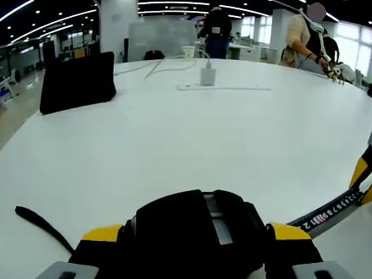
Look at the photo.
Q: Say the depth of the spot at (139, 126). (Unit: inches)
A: 12.4 in from the camera.
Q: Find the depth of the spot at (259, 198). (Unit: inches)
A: I'd say 7.2 in.
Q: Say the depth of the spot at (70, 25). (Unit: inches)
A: Around 147.5 in.
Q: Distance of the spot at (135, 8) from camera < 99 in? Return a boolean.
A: False
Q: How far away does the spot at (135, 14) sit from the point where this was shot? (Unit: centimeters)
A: Close to 366.2 cm.
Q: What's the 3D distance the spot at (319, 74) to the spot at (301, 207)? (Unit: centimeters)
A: roughly 143.8 cm
